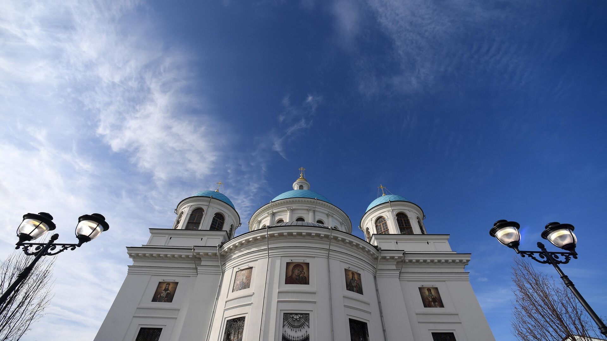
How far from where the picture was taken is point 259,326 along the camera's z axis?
13.3m

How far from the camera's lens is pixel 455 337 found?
16.1m

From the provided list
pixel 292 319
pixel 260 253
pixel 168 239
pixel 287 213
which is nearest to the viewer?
pixel 292 319

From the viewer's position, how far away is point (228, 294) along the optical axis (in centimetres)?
1565

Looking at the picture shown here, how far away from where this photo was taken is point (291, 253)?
15.9 meters

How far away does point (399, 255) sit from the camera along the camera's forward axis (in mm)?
18750

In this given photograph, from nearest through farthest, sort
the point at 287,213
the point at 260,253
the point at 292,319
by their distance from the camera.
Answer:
the point at 292,319, the point at 260,253, the point at 287,213

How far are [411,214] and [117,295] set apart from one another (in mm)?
22093

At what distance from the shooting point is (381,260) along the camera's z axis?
18781mm

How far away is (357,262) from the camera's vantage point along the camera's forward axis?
1680 centimetres

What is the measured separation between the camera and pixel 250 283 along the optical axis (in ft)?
50.4

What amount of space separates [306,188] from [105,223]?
2506 centimetres

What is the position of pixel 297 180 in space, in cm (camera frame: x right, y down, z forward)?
(-70, 117, 3206)

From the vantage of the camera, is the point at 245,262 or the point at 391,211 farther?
the point at 391,211

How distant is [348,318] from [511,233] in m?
10.1

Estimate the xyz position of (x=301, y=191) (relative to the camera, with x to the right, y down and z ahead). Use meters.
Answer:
(-0.17, 2.01, 27.48)

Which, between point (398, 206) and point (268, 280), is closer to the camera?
point (268, 280)

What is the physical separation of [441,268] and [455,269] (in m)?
0.90

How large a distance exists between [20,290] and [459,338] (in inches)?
949

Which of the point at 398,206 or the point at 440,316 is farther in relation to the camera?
the point at 398,206

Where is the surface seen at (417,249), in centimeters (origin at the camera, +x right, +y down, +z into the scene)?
(846, 590, 2098)

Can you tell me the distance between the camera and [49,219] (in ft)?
21.2

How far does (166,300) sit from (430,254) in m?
17.4
